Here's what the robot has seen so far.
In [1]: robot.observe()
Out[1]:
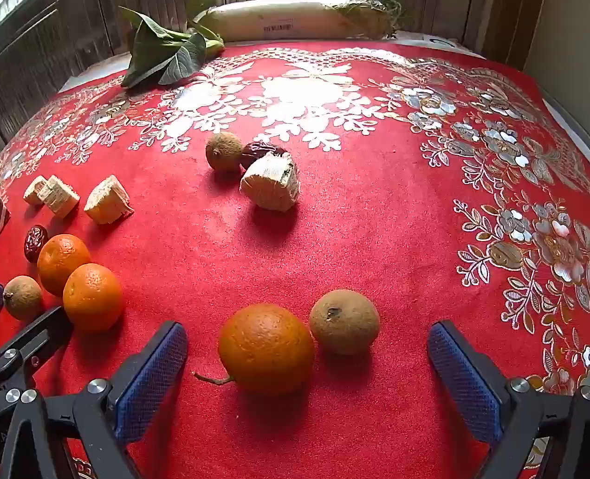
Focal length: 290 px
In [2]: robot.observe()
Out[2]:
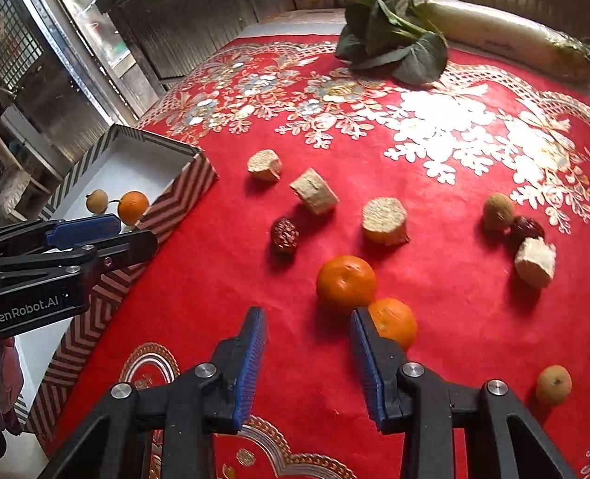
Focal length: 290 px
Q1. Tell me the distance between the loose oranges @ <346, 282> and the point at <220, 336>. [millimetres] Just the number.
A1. 91

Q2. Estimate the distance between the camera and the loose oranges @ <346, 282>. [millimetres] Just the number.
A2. 146

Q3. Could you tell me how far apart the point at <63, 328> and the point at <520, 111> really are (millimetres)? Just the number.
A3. 518

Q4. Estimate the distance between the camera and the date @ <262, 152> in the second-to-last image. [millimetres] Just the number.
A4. 152

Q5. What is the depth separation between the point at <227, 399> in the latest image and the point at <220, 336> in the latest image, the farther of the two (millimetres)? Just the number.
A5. 107

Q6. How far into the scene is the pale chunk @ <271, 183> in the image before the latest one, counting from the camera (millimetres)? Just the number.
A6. 130

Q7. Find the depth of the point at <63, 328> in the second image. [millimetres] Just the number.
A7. 212

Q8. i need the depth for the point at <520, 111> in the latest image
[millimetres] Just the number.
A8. 203

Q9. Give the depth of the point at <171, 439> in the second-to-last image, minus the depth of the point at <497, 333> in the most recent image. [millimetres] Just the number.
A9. -48

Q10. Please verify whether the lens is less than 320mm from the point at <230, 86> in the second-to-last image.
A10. Yes.

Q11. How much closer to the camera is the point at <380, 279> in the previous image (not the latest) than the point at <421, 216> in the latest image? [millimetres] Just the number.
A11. 58

